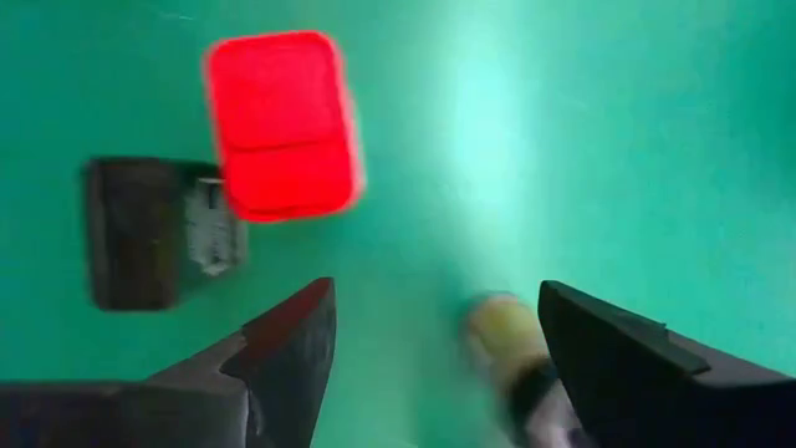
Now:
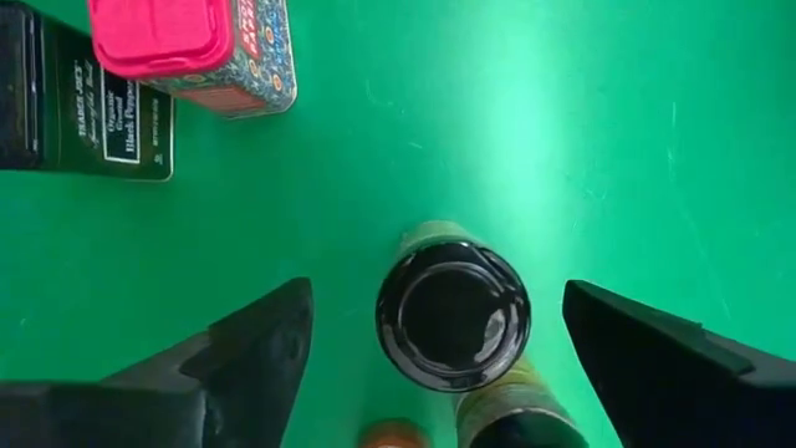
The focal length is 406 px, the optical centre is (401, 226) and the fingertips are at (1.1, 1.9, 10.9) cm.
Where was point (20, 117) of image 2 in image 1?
[161, 268]
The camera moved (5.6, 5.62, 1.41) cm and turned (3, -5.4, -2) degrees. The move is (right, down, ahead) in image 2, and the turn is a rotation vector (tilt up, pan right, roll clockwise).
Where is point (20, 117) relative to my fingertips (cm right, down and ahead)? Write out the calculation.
Match in image 1: (161, 268)
Lens distortion: small
Corrected for the turn = (161, 268) rotated by (-3, 5.4, 2) degrees = (207, 280)
Shift in x = 207 − 20 = 187 px
Pixels from centre = 207 − 401 = -194 px
Depth = (focal length × move right − pixels from centre × move ahead) / shift = (406 × 5.6 − (-194) × 1.41) / 187 = (2273.6 − (-273.54)) / 187 = 2547.14 / 187 = 13.6 cm
Right of the camera = (x − centre x) × depth / focal length = (20 − 401) × 13.6 / 406 = -12.8 cm
Down from the camera = (y − centre y) × depth / focal length = (117 − 226) × 13.6 / 406 = -3.7 cm
From the fingertips = (right, down, depth) − fingertips = (-12.8, -3.7, 13.6) − (1.1, 1.9, 10.9) = (-13.9, -5.6, 2.7) cm
Between the fingers? no
